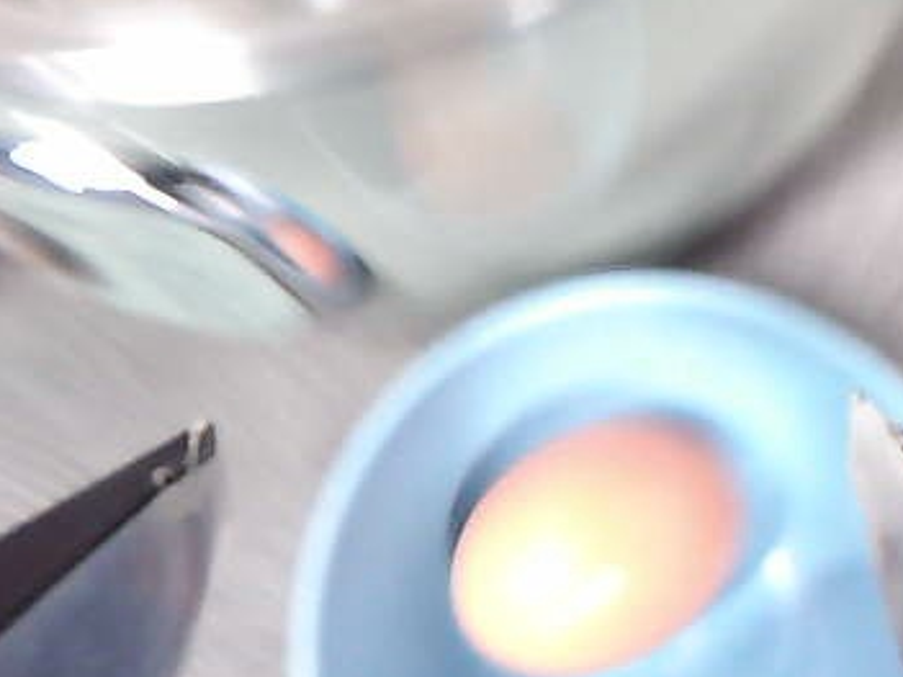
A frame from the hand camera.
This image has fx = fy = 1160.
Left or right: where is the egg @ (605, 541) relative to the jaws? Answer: Going by the photo, right.
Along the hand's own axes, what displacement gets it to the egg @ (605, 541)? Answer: Move the gripper 1.1 cm to the right, 6.2 cm down and 6.8 cm forward.
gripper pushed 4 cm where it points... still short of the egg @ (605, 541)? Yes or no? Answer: yes
